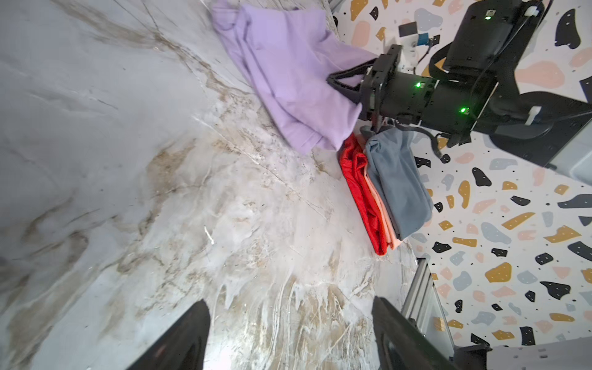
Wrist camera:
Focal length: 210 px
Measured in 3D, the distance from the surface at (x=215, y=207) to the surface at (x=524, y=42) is 0.34 meters.
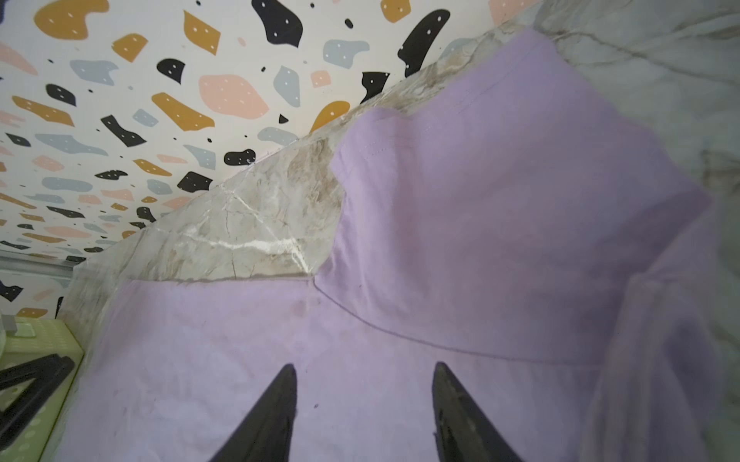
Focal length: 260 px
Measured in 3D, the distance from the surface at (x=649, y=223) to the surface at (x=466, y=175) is 0.08 meters.
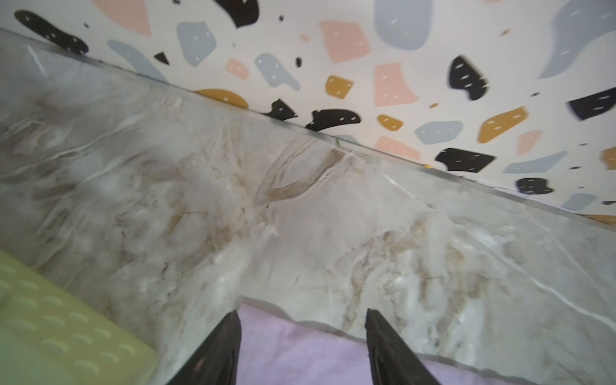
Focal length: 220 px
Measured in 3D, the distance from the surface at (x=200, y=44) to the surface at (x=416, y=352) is 0.28 meters.
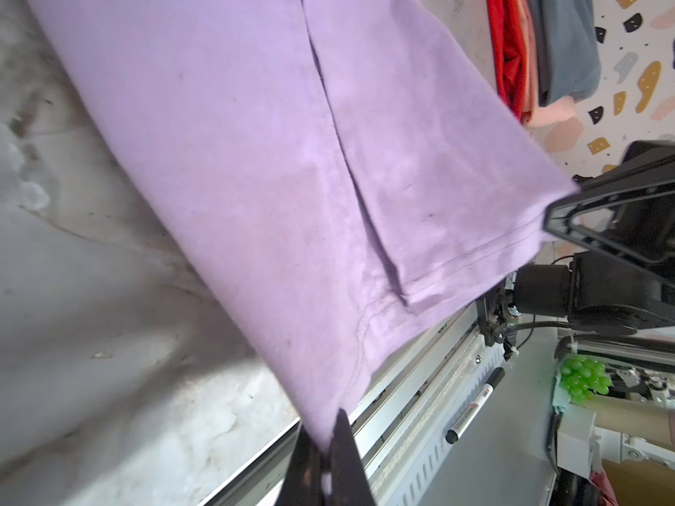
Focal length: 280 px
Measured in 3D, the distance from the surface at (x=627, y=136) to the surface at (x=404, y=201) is 0.59 meters.
